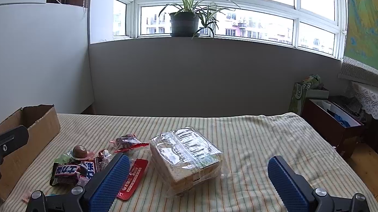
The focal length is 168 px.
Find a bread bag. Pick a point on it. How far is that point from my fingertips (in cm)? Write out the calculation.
Where the fingertips would meet: pixel (198, 154), depth ~ 12.9 cm
Bread bag: pixel (187, 158), depth ~ 21.3 cm
Forward = object depth - fingertip depth = 21.3 - 12.9 = 8.4 cm
Right of the fingertips ~ -1.5 cm
Down from the fingertips ~ 2.9 cm
Straight-line distance = sqrt(forward**2 + right**2 + down**2) = sqrt(8.4**2 + (-1.5)**2 + 2.9**2) = 9.0 cm
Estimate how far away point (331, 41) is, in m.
1.39
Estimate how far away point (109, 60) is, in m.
0.72
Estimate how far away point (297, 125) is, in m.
0.35
